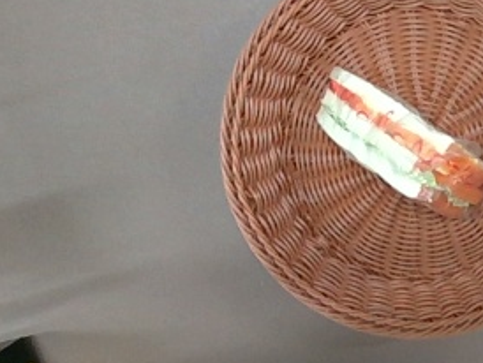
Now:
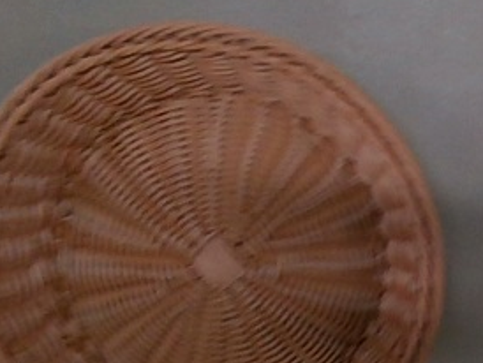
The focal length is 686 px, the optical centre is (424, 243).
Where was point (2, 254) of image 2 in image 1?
[261, 193]
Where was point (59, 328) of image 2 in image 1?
[313, 243]
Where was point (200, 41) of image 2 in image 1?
out of view
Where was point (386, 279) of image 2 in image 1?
out of view
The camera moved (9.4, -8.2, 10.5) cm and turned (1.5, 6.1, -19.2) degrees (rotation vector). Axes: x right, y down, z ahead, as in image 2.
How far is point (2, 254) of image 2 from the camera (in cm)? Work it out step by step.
Same point in image 1: (261, 193)
Lens distortion: small
With the camera's turn undone = (261, 193) rotated by (-1.5, -6.1, 19.2) degrees = (207, 145)
Parallax in x = 207 − 2 = 205 px
Pixels from centre = 207 − 424 = -217 px
Depth = (focal length × move right − pixels from centre × move ahead) ÷ parallax = (686 × 9.4 − (-217) × 10.5) ÷ 205 = (6448.4 − (-2278.5)) ÷ 205 = 8726.9 ÷ 205 = 42.6 cm
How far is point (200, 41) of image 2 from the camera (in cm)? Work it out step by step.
Same point in image 1: out of view, so can't triangulate
Depth by eye ≈ 38.3 cm
